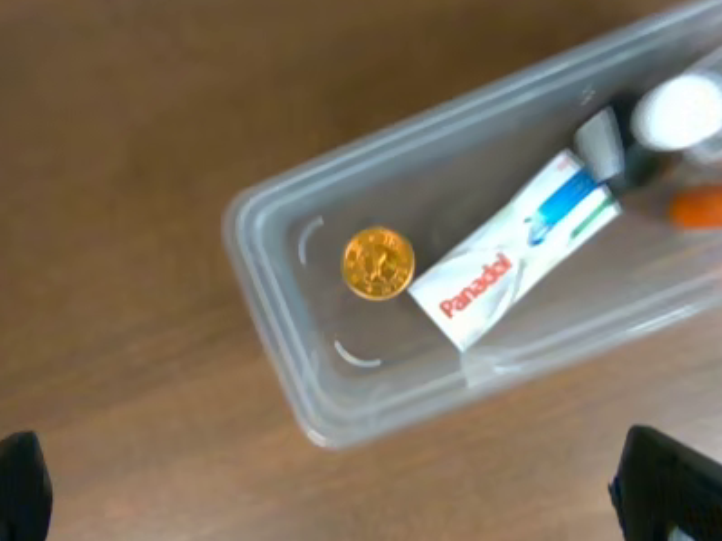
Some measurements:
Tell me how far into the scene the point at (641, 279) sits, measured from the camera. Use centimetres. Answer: 37.1 centimeters
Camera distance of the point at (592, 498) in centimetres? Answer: 37.5 centimeters
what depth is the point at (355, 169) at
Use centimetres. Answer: 36.9 centimeters
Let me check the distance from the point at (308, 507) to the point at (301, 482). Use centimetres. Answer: 1.7 centimeters
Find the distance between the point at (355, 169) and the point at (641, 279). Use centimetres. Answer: 19.1 centimeters
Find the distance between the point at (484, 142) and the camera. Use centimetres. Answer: 37.4 centimeters
